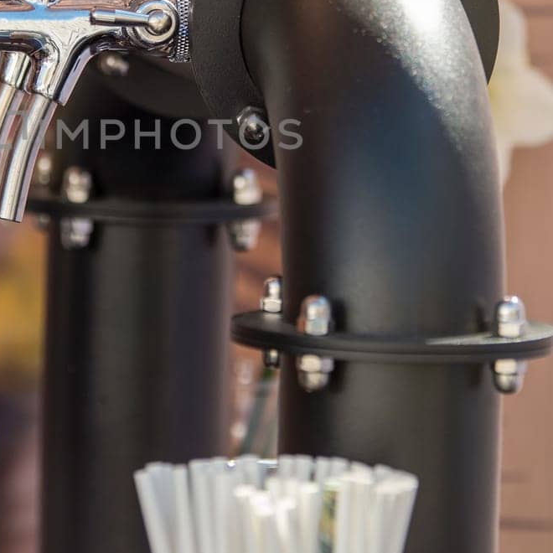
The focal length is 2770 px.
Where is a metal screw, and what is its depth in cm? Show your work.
Location: (274, 310)
Opposite edges: (271, 370), (273, 275)
Span in pixels = √((273 - 271)² + (370 - 275)²) = 95 px
Real span ≈ 3.9 cm
Distance = focal length × real span / span in pixels = 2770 × 3.9 / 95 = 113.7 cm
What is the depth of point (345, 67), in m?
1.100
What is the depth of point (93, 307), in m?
1.436
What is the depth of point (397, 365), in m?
1.062
